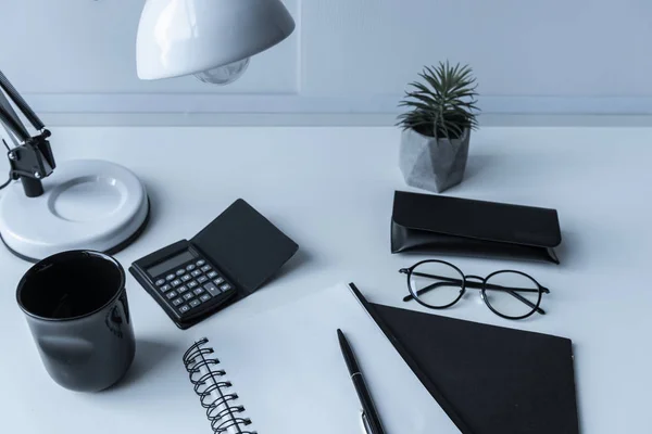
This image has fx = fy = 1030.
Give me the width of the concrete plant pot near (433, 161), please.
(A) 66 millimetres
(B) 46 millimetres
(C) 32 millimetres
(A)
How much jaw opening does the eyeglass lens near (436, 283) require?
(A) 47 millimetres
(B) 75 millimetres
(A)
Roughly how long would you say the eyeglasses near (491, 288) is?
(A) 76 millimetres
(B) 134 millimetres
(B)
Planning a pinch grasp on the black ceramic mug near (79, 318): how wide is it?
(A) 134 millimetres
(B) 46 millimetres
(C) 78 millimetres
(C)
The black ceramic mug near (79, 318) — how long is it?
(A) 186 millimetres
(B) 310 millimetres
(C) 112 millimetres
(C)
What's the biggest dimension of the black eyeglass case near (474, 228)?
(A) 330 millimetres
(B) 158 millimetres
(B)
